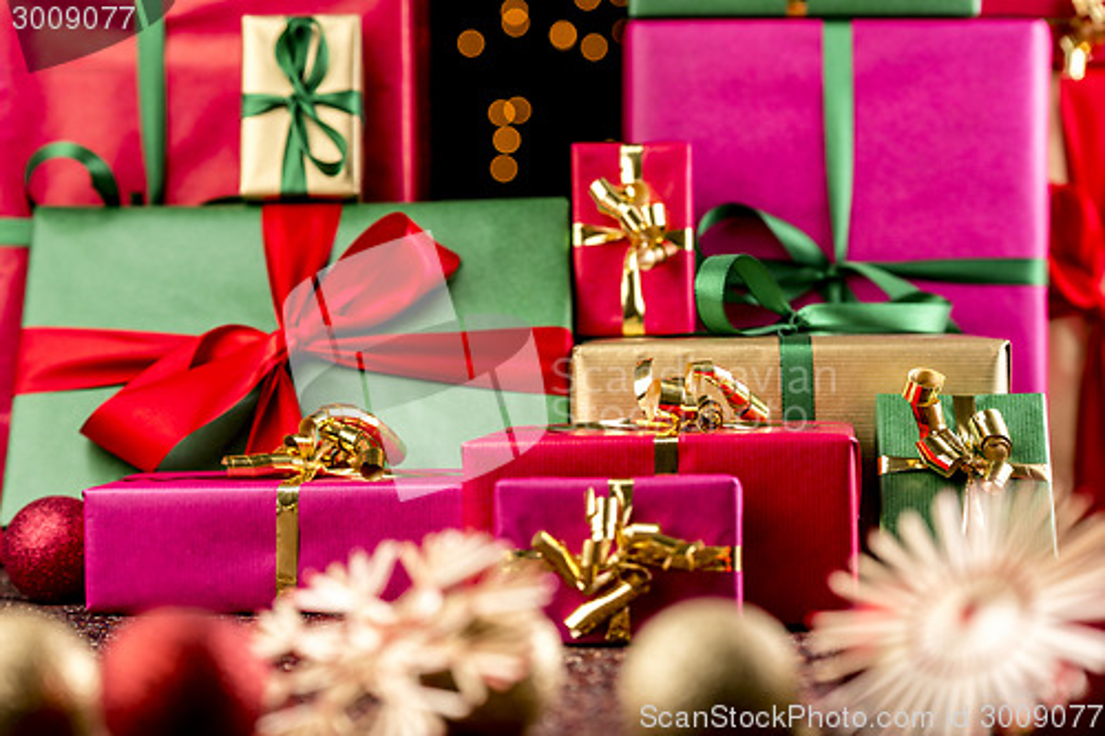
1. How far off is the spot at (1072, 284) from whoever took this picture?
103.5 cm
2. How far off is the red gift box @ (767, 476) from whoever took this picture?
79.0 cm
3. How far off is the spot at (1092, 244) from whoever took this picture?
103.5 cm
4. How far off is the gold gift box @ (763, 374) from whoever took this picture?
88.7 cm
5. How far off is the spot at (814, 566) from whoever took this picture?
79.3 cm
